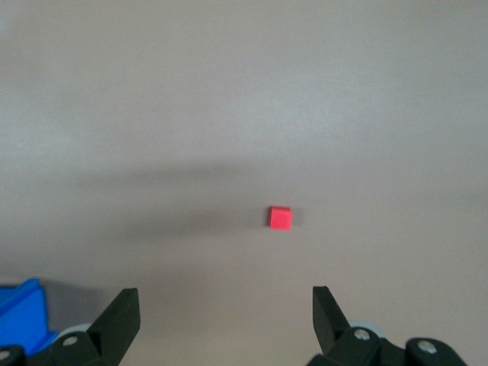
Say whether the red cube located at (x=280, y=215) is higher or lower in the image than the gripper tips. higher
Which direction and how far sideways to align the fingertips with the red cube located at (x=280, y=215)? right: 0.075 meters
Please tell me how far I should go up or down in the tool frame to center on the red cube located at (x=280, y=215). down: 0.038 meters
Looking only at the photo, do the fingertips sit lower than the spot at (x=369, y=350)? no
